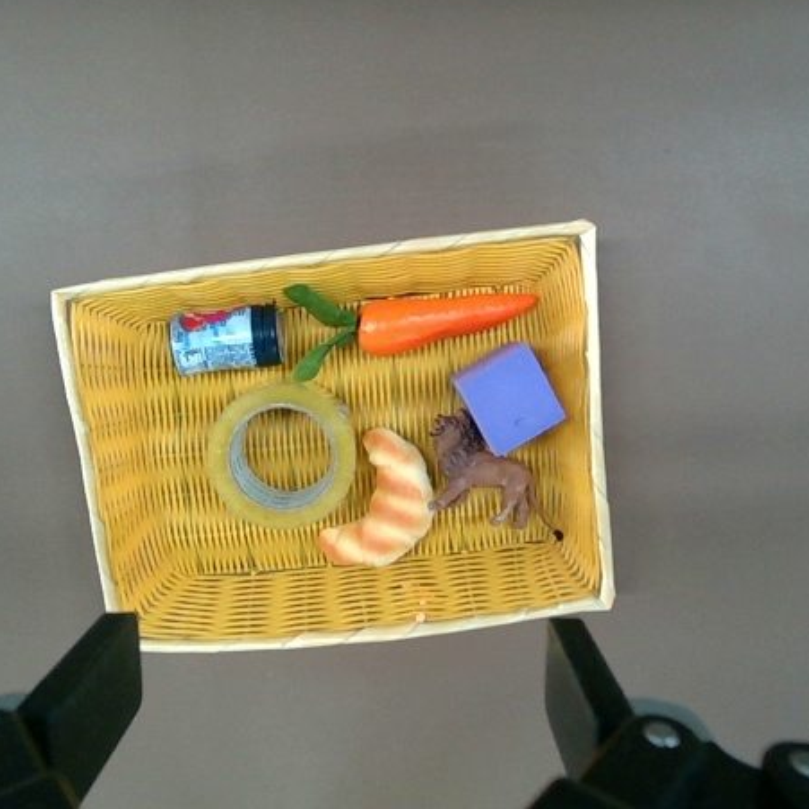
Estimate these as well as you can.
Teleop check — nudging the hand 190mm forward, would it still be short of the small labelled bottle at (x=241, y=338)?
yes

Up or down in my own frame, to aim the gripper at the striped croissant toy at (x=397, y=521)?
down

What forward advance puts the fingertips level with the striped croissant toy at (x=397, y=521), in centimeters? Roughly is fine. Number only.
37

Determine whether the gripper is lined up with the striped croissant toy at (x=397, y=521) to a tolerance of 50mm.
no

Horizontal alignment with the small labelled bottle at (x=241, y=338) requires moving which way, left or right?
left

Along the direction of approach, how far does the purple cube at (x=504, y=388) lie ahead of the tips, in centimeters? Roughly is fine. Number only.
35

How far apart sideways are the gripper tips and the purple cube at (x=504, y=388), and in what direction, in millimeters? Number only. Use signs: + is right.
+95

